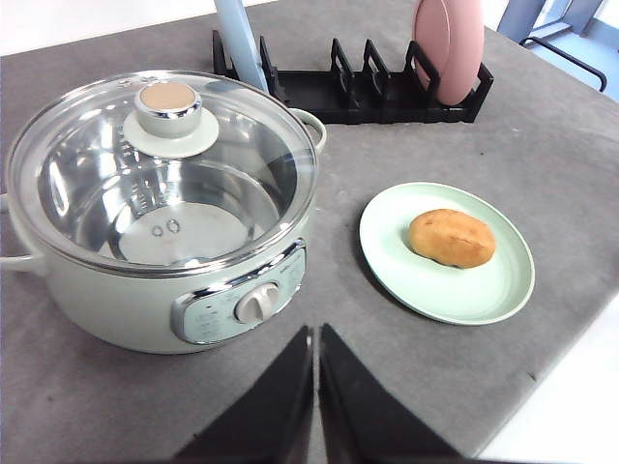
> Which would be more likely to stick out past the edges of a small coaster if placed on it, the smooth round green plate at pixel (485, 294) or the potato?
The smooth round green plate.
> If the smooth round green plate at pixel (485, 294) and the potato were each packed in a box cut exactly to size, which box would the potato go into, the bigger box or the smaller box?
The smaller box.
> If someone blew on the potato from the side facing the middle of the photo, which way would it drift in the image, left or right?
Right.
